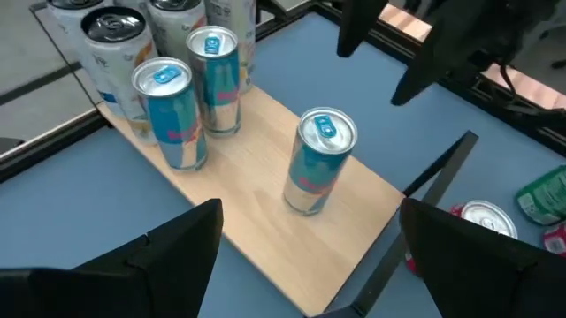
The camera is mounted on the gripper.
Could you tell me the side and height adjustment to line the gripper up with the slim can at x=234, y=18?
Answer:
About 2.7 in to the left and 3.9 in up.
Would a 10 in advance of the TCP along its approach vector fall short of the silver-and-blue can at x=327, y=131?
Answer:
Nope.
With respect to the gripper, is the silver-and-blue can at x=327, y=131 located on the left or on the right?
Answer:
The silver-and-blue can at x=327, y=131? right.
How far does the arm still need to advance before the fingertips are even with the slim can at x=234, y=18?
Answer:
Close to 10.7 in.
